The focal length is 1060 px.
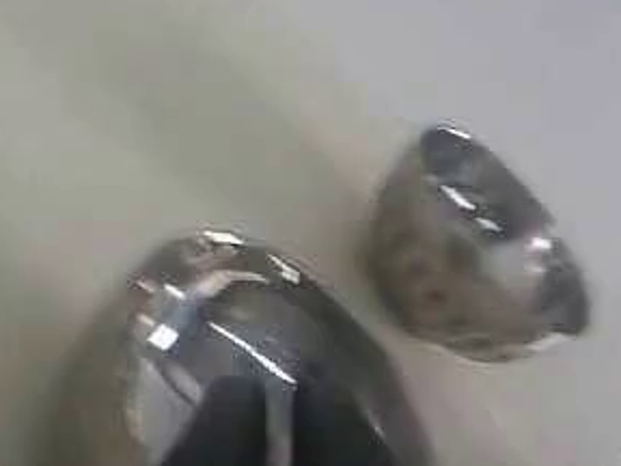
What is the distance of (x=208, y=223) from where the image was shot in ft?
1.55

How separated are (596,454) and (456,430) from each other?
0.14 meters

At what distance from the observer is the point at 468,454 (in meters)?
0.51

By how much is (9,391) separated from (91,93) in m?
0.18

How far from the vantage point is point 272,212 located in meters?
0.52

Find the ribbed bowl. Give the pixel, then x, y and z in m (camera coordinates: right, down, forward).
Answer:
[473, 262], at (0.079, 0.014, 0.514)

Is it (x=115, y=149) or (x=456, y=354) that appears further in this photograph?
(x=456, y=354)

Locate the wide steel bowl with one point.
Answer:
[225, 322]

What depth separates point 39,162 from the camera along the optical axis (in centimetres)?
41.5

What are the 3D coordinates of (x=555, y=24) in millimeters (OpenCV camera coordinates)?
(152, -130, 661)

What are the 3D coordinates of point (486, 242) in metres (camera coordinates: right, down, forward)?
(0.088, 0.005, 0.532)

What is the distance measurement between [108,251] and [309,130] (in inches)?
8.65

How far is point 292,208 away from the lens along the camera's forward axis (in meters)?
0.54

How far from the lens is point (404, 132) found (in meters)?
0.71

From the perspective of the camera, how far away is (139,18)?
54.6 centimetres

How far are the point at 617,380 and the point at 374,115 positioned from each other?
23.6 cm

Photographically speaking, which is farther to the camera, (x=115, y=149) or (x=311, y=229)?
(x=311, y=229)

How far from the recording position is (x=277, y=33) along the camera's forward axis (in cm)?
65.8

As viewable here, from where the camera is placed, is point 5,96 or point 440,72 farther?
point 440,72
